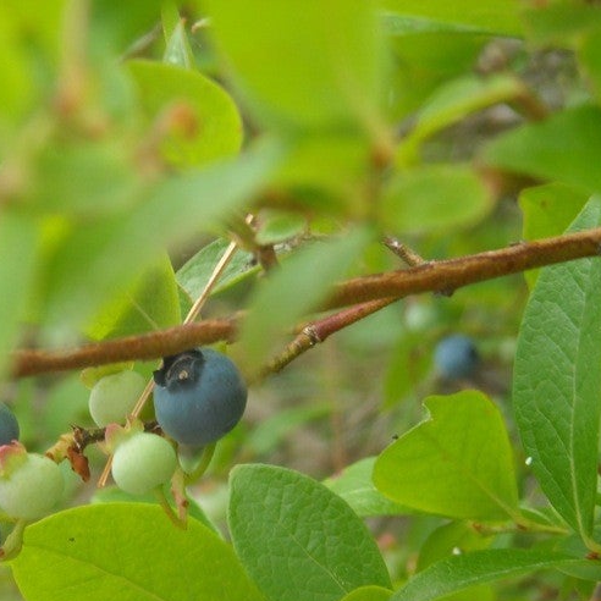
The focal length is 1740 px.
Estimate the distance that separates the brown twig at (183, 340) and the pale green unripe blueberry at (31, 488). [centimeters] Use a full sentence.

The distance separating the brown twig at (183, 340) and the pale green unripe blueberry at (31, 488) is roughly 2.6 cm.

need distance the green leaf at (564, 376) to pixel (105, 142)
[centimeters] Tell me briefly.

Straight-line distance, the green leaf at (564, 376) to pixel (105, 142): 8.9 cm.

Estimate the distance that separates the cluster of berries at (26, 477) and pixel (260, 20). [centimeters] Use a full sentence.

Measured in 3D, the distance from the cluster of berries at (26, 477) to pixel (260, 20) is 7.2 cm.

